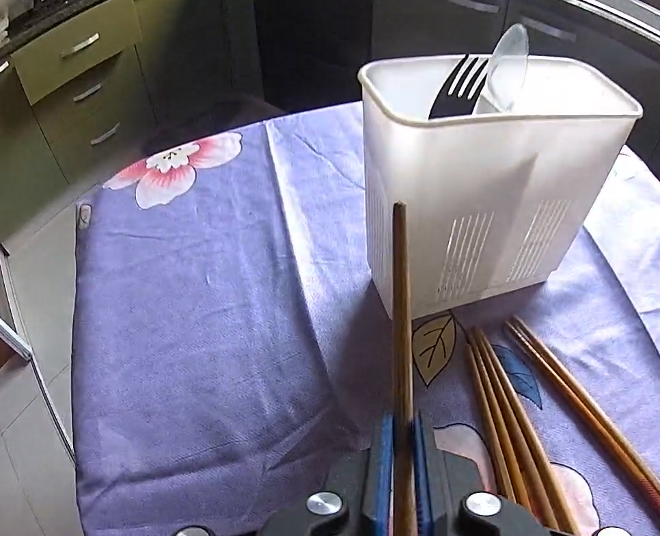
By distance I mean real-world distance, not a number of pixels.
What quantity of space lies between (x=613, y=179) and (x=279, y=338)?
36.9 cm

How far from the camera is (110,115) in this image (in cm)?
148.9

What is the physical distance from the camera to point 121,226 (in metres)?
0.367

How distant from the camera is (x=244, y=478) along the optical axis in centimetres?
22.0

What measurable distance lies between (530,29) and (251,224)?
2.481ft

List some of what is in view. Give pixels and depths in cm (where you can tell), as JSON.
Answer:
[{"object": "purple floral cloth", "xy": [185, 316], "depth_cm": 29.5}, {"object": "sink", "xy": [618, 0], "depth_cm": 78.0}, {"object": "black fork", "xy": [459, 83], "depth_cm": 20.2}, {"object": "wooden chopstick", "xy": [400, 350], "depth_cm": 12.5}, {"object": "clear spoon", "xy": [507, 76]}, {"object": "white utensil holder", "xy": [492, 212], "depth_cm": 20.3}]

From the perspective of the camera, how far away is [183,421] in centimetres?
24.5

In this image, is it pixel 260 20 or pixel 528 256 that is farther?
pixel 260 20

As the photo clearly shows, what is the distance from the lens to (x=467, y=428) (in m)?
0.227

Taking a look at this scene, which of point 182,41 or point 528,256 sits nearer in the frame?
point 528,256

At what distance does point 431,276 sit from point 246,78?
1.775 metres

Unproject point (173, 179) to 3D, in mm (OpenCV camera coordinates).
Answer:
(-160, -92, 401)

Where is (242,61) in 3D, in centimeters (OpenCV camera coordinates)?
(-40.6, -90.1, 165.6)

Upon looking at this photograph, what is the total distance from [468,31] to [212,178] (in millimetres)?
769

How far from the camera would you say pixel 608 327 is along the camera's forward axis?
257mm

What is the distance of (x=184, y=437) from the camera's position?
239 mm

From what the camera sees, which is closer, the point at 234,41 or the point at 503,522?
the point at 503,522

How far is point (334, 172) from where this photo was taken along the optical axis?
38.0 cm
